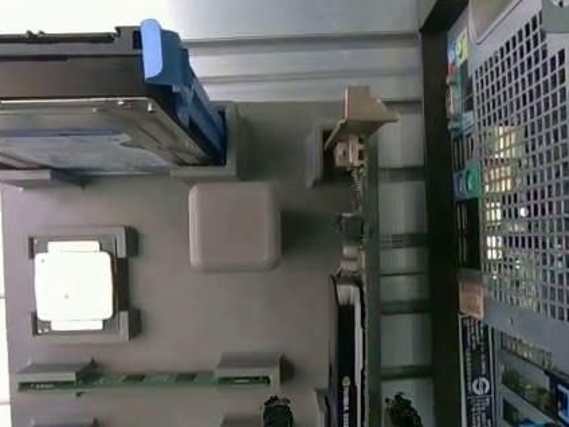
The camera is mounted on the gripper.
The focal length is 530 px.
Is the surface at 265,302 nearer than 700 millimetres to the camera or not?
yep
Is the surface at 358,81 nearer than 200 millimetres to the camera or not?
nope
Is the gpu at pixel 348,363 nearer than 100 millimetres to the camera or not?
nope
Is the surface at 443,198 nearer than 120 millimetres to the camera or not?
nope
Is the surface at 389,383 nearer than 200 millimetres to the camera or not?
nope
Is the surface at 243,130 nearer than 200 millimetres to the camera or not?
nope
